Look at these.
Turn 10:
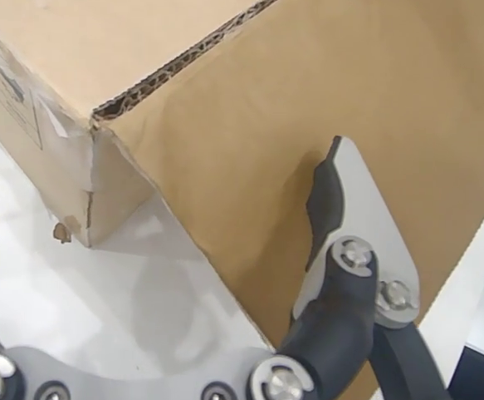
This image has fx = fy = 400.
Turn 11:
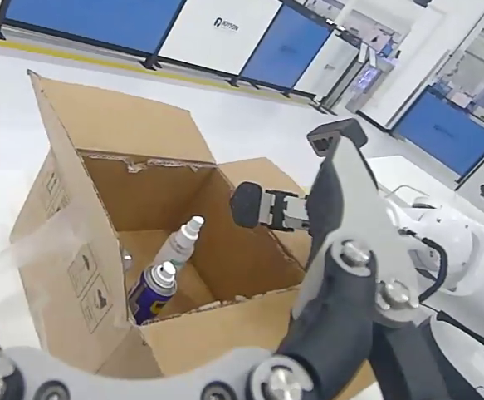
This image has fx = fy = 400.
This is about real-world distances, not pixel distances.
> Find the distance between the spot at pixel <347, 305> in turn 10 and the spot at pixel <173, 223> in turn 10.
8 in or so.
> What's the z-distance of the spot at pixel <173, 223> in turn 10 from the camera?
Its depth is about 11 in.
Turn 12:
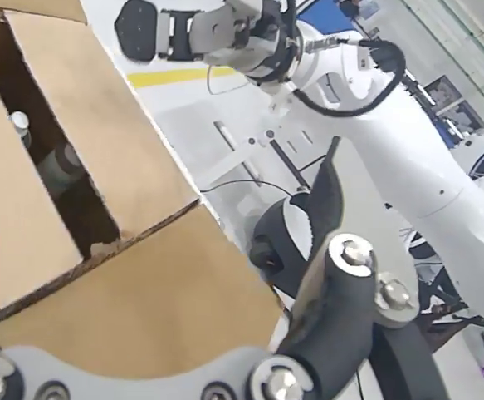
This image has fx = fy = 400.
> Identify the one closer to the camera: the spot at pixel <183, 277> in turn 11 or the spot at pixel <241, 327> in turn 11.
Going with the spot at pixel <241, 327> in turn 11.
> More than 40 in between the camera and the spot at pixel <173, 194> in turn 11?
no
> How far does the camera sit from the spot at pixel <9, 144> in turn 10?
Roughly 8 in from the viewpoint.
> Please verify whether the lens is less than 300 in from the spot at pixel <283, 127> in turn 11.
yes
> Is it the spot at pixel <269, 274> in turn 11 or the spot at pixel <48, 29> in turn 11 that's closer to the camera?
The spot at pixel <269, 274> in turn 11 is closer.
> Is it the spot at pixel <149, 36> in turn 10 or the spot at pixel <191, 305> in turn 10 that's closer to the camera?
The nearer one is the spot at pixel <149, 36> in turn 10.
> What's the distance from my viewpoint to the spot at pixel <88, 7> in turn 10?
Around 5 in.
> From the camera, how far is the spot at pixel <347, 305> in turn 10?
It's roughly 3 in from the lens.
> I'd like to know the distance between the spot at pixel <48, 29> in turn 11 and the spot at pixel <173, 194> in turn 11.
It comes to 95 in.
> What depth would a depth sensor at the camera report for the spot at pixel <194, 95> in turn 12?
Maybe 99 in.
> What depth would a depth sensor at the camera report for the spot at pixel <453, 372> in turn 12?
The depth is 164 in.
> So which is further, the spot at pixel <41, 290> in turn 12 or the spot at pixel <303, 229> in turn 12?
It's the spot at pixel <303, 229> in turn 12.
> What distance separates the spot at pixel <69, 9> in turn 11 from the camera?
I'd say 95 in.
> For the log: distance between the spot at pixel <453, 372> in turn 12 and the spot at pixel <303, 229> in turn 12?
Roughly 114 in in a straight line.
